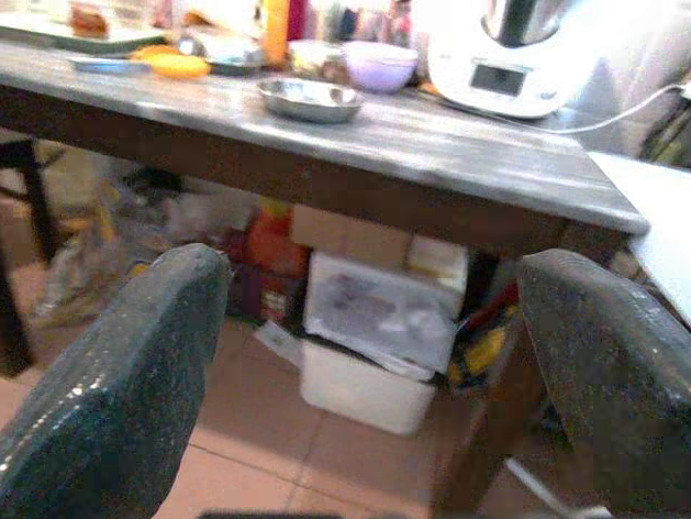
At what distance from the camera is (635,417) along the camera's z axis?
0.064 m

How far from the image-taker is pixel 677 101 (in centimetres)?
89.3

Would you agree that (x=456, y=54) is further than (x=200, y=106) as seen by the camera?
Yes

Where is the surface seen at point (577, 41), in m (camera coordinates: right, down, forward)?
(0.423, -0.397, 0.803)

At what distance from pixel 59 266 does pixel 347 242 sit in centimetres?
79.6

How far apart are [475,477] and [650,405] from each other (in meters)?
0.797

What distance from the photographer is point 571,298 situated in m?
0.081

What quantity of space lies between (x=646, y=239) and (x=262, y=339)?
983 mm

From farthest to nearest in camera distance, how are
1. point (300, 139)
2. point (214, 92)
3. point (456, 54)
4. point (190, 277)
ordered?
point (456, 54)
point (214, 92)
point (300, 139)
point (190, 277)

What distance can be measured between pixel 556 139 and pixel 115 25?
919 mm

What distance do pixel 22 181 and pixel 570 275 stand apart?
1446 mm

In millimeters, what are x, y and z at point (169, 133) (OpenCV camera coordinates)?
(-232, -166, 587)

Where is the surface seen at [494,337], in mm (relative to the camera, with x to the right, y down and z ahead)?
(323, 167, 963)

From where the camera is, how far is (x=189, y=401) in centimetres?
7.9

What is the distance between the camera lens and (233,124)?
53.3 centimetres

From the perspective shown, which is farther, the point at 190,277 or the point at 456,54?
the point at 456,54

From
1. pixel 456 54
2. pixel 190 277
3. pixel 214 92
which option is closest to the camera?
pixel 190 277

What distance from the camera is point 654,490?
0.062 metres

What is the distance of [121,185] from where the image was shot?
3.756 feet

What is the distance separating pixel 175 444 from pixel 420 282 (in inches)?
40.26

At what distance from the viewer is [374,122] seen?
2.109 ft

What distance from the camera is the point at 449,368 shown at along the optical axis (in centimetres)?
112.3

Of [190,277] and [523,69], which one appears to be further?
[523,69]
